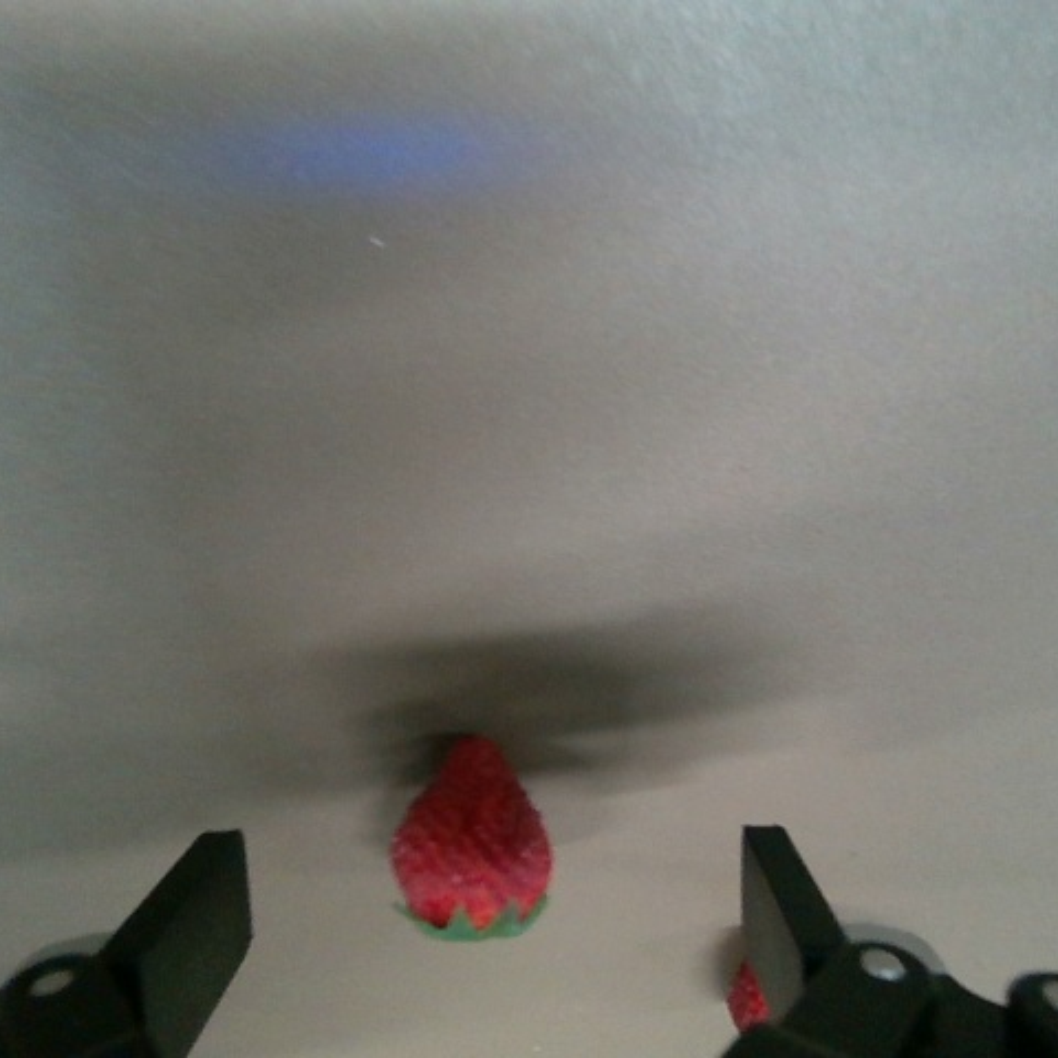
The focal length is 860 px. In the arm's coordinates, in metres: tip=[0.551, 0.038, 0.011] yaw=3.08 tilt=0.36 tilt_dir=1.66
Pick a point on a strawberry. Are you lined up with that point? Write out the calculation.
Strawberry: at (472, 843)
Going straight down, the gripper lands at: (496, 842)
Error right in the image: about -0.004 m
Error up in the image: about 0.004 m
Image right, in the arm's axes = (cos(yaw), sin(yaw)) = (cos(3.08), sin(3.08)) = (-0.998, 0.062)
Image up, in the arm's axes = (-sin(yaw), cos(yaw)) = (-0.062, -0.998)
Move = error right * image right + error up * image up = -0.004 * (-0.998, 0.062) + 0.004 * (-0.062, -0.998) = (0.004, -0.004) m
Goal = tip + move = (0.551, 0.038) + (0.004, -0.004) = (0.555, 0.034) m
Length of the move = sqrt(0.004^2 + (-0.004)^2) = 0.006 m
Lined up (within 0.02 m)? 0.006 < 0.02, so yes
